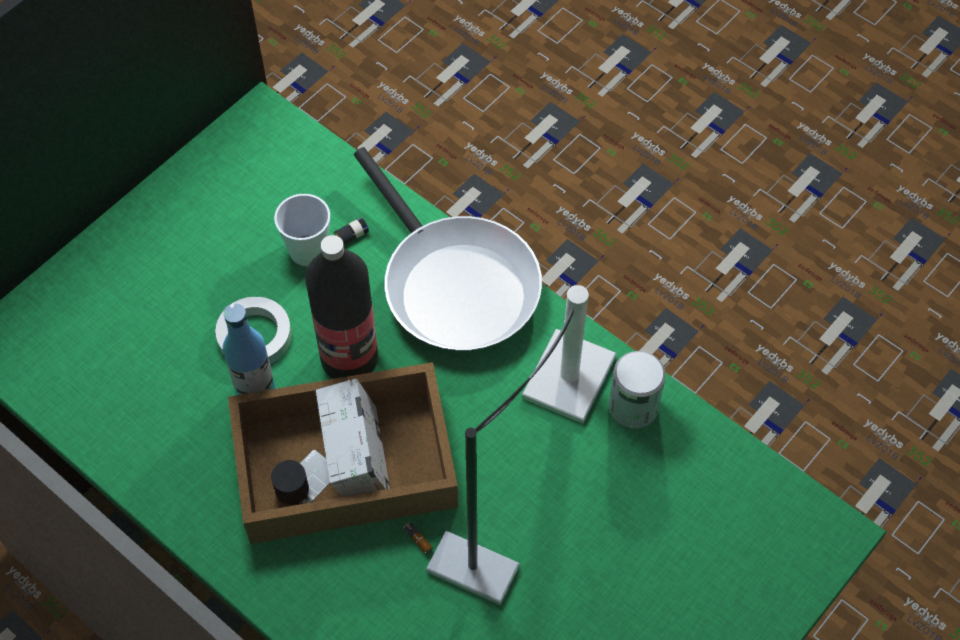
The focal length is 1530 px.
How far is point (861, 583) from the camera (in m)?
2.851
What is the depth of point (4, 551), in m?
2.886
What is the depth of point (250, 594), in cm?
212.7
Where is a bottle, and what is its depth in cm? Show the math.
Location: (245, 354)
Opposite edges: (223, 353), (264, 343)
Apparent span = sqrt((264 - 223)^2 + (353 - 343)^2) = 42 px
Real span ≈ 5.9 cm
Distance from the camera = focal length * real span / apparent span = 1530 * 5.9 / 42 = 214.9 cm
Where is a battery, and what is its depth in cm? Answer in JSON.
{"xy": [418, 538], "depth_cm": 215.3}
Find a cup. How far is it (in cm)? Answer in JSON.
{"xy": [303, 226], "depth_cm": 240.9}
